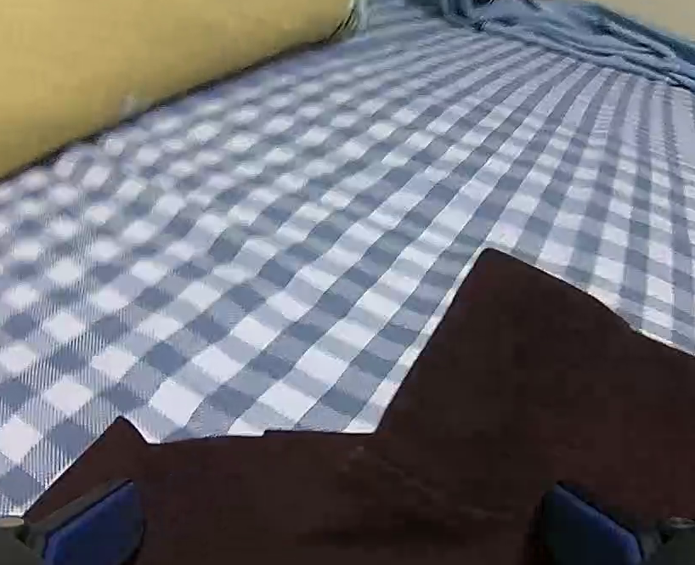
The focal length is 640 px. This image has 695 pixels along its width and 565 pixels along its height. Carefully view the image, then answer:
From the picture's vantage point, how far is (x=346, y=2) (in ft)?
2.26

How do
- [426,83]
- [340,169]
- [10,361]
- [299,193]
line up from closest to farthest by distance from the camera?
[10,361] < [299,193] < [340,169] < [426,83]

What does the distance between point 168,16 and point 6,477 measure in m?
0.37

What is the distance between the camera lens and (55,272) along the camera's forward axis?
10.06 inches

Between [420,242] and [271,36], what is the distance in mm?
339

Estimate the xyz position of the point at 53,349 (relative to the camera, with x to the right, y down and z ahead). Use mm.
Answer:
(-108, 23, 214)

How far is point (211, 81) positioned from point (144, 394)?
384mm

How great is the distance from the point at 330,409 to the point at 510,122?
0.41 m

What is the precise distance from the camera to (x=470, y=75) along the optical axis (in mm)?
677

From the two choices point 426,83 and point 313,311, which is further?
point 426,83

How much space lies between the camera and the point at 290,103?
0.49 metres

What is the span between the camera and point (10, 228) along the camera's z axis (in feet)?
0.92

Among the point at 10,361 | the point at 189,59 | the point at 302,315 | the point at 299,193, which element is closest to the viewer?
the point at 10,361

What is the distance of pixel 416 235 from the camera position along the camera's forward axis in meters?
0.33

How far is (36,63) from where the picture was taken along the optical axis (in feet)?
1.06

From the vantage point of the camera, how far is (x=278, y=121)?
45.1 centimetres

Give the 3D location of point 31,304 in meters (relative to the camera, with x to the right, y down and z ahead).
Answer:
(-0.129, 0.007, 0.234)

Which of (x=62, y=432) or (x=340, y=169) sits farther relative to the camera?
(x=340, y=169)

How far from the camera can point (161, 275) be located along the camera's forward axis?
10.39 inches

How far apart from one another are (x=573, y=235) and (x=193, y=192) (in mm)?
220

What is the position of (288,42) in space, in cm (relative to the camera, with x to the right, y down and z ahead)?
(-5.9, -24.2, 60.3)

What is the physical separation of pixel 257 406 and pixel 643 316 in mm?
199

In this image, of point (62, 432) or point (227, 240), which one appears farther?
point (227, 240)
